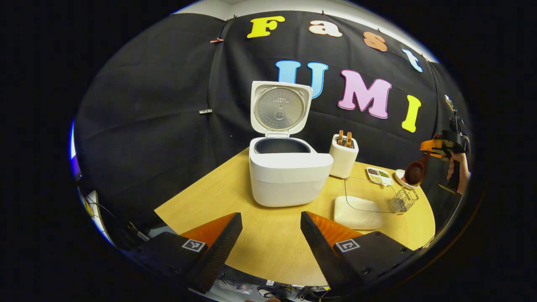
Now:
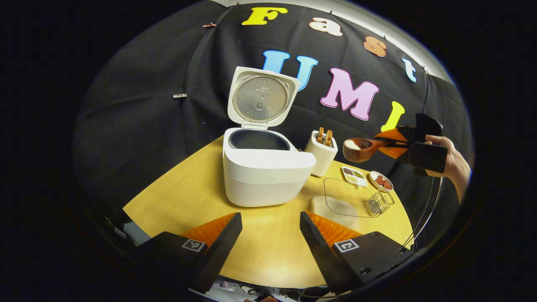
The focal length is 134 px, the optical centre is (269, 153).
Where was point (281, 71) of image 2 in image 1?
[295, 80]
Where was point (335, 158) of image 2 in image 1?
[358, 159]
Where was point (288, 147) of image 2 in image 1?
[308, 150]
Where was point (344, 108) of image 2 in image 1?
[362, 109]
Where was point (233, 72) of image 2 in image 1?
[250, 86]
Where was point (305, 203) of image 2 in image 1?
[328, 203]
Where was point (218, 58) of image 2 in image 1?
[235, 74]
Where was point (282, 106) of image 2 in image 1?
[300, 114]
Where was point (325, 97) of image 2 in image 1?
[342, 100]
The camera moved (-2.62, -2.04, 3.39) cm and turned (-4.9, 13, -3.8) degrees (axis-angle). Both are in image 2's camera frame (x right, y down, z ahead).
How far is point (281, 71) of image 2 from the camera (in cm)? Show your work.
Same point in image 1: (295, 80)
Lens distortion: too large to triangulate
Estimated depth ≈ 63.9 cm
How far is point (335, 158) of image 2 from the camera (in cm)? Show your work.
Same point in image 1: (358, 159)
Lens distortion: too large to triangulate
Estimated depth ≈ 81.7 cm
